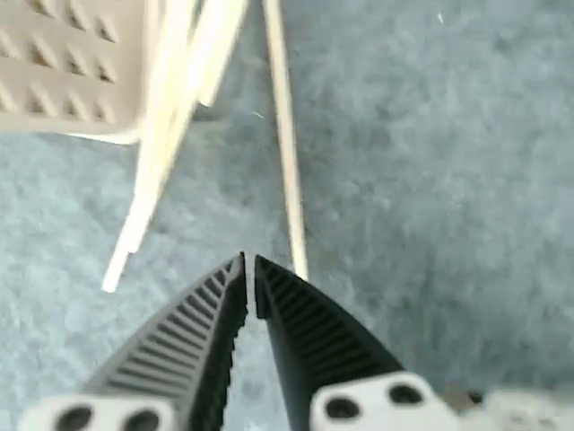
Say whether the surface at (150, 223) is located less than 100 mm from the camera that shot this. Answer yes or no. No
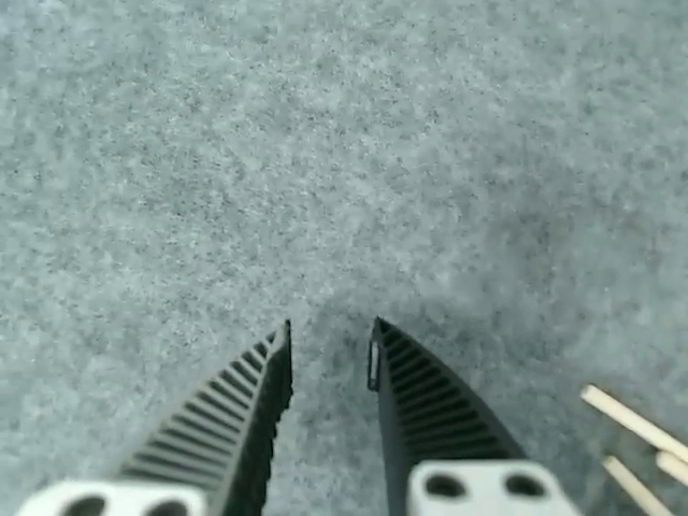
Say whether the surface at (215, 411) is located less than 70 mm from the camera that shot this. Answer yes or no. No
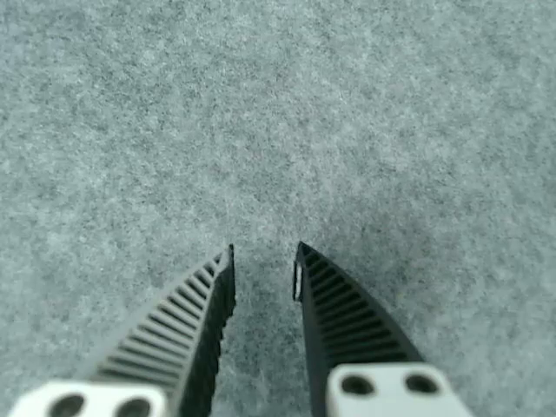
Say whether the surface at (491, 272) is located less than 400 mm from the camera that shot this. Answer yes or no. Yes
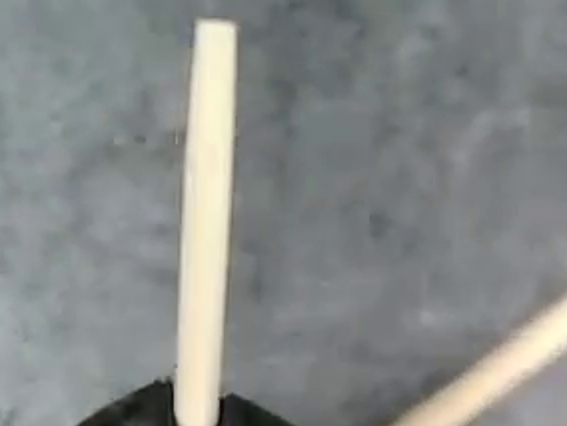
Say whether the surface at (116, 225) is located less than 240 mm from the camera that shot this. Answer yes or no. Yes
